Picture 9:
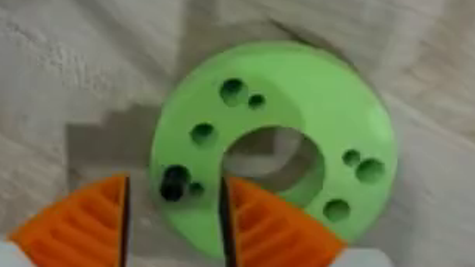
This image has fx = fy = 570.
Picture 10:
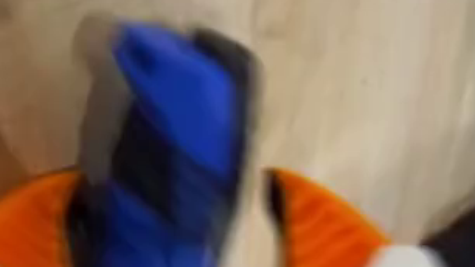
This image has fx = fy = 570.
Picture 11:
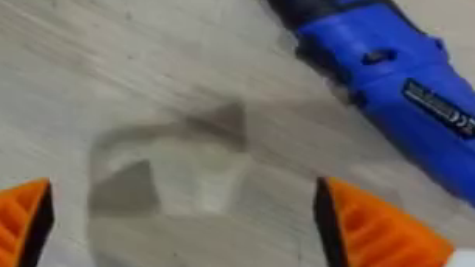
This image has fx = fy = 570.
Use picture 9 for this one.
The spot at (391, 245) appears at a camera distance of 9.7 inches.
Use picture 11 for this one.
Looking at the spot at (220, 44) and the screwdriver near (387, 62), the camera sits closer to the screwdriver near (387, 62).
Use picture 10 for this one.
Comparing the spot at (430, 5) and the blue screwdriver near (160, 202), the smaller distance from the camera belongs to the blue screwdriver near (160, 202).
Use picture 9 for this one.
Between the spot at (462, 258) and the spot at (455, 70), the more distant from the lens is the spot at (462, 258).
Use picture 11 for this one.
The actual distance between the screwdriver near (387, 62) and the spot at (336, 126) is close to 2.7 inches.
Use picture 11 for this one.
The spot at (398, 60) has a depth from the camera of 11.3 inches.
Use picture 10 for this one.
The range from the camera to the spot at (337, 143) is 11.9 inches.
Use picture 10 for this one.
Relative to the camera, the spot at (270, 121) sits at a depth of 10.2 inches.
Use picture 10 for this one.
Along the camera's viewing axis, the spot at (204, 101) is 7.0 inches out.
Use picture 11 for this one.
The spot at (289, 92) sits 13.6 inches from the camera.
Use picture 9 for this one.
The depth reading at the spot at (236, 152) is 8.8 inches.
